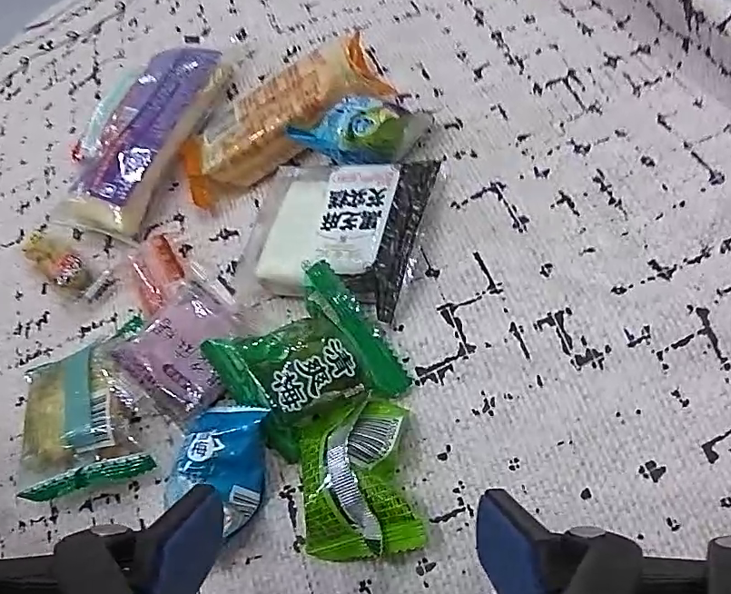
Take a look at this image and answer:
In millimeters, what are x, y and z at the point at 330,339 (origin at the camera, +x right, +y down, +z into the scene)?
(-12, 14, 230)

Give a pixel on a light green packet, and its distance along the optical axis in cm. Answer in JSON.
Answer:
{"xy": [358, 481], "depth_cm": 20.3}

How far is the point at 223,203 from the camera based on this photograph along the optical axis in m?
0.32

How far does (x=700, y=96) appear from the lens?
259 millimetres

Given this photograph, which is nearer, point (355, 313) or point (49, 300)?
point (355, 313)

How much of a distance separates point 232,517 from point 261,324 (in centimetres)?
8.9

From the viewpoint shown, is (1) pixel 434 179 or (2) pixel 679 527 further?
(1) pixel 434 179

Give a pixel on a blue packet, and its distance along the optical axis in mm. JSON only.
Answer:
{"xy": [214, 453], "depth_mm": 216}

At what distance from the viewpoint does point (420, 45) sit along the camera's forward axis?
12.78 inches

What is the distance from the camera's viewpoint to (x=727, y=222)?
22.8 cm

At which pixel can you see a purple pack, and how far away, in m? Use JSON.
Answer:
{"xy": [149, 135], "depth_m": 0.314}

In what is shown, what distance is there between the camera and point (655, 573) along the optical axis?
0.269 ft

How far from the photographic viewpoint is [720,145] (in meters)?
0.24

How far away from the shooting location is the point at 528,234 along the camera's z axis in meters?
0.26

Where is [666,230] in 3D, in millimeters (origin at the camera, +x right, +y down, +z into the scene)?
(113, -26, 238)

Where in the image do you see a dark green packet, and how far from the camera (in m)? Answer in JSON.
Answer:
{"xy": [301, 371], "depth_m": 0.223}

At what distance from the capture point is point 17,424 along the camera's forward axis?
278 millimetres

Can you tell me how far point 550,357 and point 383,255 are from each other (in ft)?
0.23

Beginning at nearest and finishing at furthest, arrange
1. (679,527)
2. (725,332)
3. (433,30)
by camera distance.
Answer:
(679,527) → (725,332) → (433,30)

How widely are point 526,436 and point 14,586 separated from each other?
0.18 m

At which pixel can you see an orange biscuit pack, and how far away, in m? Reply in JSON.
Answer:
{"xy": [283, 112], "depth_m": 0.293}

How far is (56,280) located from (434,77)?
0.20 metres
